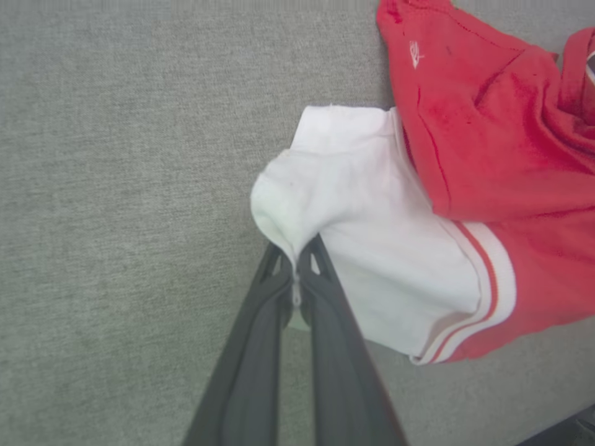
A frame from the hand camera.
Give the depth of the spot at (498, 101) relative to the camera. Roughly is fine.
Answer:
17 centimeters
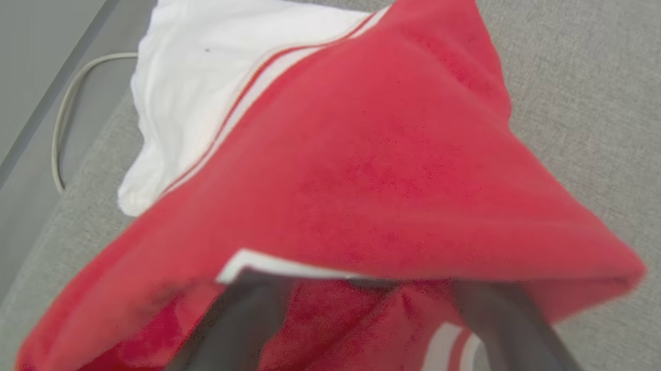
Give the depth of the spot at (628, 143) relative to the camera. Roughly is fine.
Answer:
16 centimeters
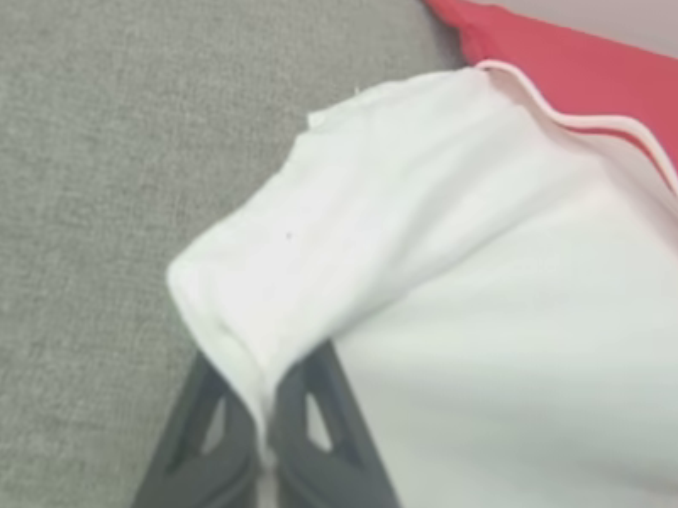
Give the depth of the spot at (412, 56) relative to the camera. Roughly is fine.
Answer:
29 centimeters
